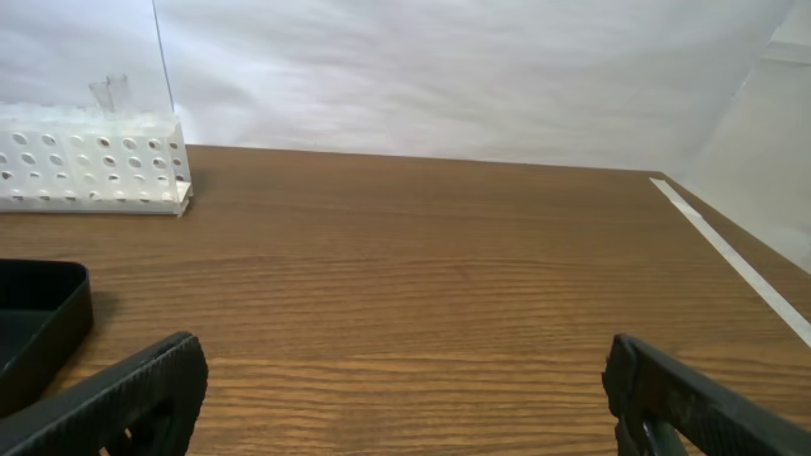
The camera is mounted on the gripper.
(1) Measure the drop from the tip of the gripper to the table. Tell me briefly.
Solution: The drop is 16.9 cm.
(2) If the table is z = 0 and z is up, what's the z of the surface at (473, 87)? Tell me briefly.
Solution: It's 11.3 cm up.
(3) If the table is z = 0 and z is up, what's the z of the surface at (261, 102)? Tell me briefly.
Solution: Its height is 6.6 cm.
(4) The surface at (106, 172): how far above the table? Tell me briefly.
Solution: Its height is 4.6 cm.
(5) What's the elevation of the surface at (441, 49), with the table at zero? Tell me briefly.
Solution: Its height is 15.8 cm.
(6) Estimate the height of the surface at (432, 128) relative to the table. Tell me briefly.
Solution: Its height is 4.8 cm.
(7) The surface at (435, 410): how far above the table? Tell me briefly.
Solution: Its height is 0.0 cm.
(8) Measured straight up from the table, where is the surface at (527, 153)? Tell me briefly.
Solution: Its height is 1.9 cm.
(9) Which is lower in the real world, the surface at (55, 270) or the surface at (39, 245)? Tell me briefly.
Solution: The surface at (39, 245) is lower.
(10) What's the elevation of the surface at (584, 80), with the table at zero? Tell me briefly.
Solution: It's 13.7 cm up.
